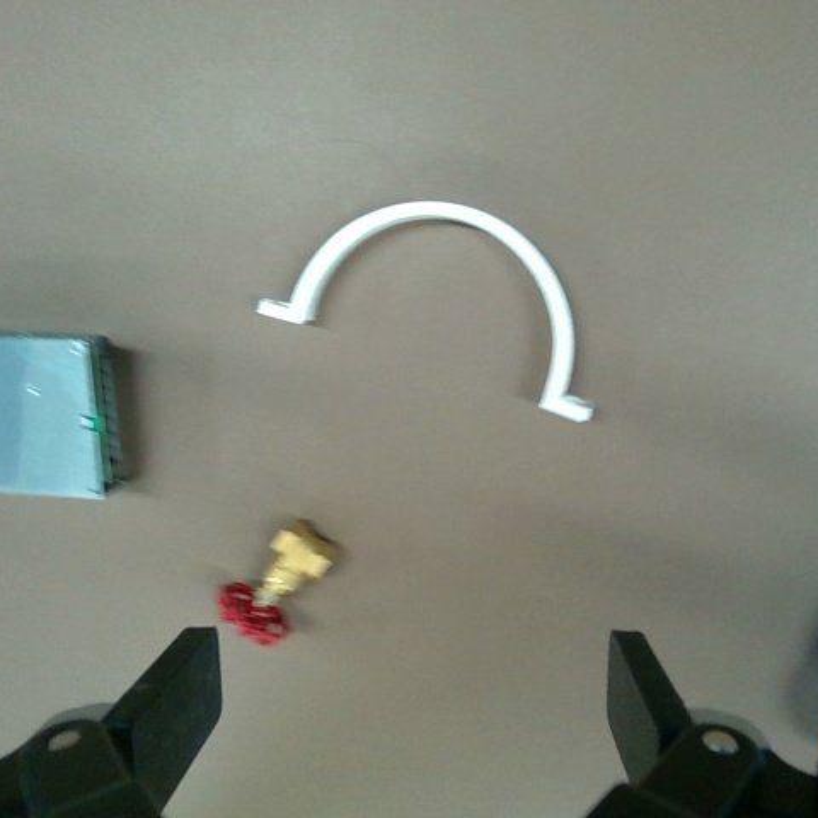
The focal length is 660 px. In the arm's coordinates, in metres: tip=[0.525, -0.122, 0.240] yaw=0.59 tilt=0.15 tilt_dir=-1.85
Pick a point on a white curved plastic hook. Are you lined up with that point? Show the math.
White curved plastic hook: at (300, 311)
Going straight down, the gripper lands at: (483, 444)
Error right in the image: about -0.102 m
Error up in the image: about 0.084 m
Image right, in the arm's axes = (cos(yaw), sin(yaw)) = (cos(0.59), sin(0.59)) = (0.831, 0.556)
Image up, in the arm's axes = (-sin(yaw), cos(yaw)) = (-0.556, 0.831)
Move = error right * image right + error up * image up = -0.102 * (0.831, 0.556) + 0.084 * (-0.556, 0.831) = (-0.131, 0.013) m
New position = tip + move = (0.525, -0.122) + (-0.131, 0.013) = (0.394, -0.109) m
Length of the move = sqrt((-0.131)^2 + 0.013^2) = 0.132 m
Lined up (within 0.02 m)? 0.132 >= 0.02, so no
